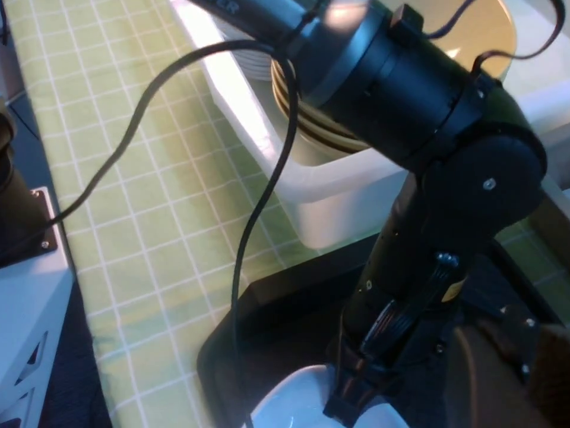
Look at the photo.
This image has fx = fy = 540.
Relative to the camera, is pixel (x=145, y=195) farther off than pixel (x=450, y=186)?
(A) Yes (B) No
(A) Yes
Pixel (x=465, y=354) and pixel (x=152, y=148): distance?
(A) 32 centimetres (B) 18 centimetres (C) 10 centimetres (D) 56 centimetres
(D) 56 centimetres
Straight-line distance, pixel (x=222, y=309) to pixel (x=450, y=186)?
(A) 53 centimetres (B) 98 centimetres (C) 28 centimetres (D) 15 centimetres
(C) 28 centimetres
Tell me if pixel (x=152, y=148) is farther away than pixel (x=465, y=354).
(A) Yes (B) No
(A) Yes
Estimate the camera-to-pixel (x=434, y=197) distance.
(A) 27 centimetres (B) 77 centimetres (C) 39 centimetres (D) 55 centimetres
(A) 27 centimetres
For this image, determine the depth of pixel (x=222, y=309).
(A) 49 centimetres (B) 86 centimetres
(A) 49 centimetres
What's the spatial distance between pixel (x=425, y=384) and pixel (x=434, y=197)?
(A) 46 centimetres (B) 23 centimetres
(B) 23 centimetres
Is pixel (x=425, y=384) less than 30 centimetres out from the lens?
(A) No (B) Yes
(A) No
